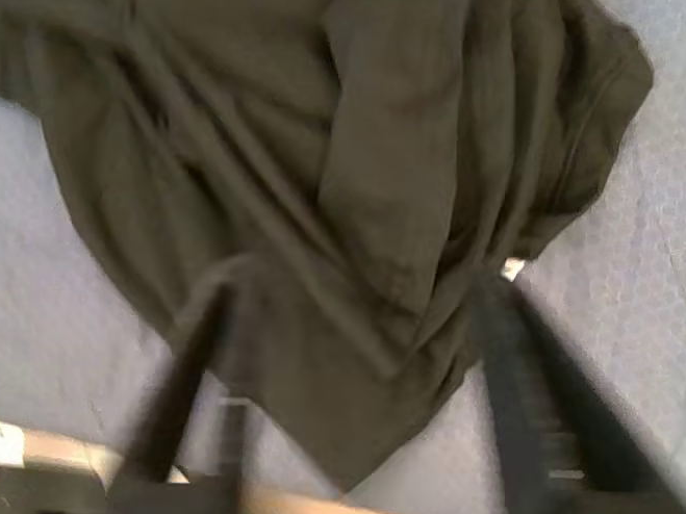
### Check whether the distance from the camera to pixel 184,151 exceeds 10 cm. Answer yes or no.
yes

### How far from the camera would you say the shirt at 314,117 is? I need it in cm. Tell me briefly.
That's 30.3 cm.

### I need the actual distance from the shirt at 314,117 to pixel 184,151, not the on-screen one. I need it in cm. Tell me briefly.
About 6.0 cm apart.

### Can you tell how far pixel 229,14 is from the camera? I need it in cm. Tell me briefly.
The camera is 29.7 cm from pixel 229,14.

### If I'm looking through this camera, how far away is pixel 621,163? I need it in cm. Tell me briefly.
I'd estimate 33.2 cm.

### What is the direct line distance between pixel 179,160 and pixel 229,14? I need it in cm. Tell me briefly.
Close to 6.8 cm.

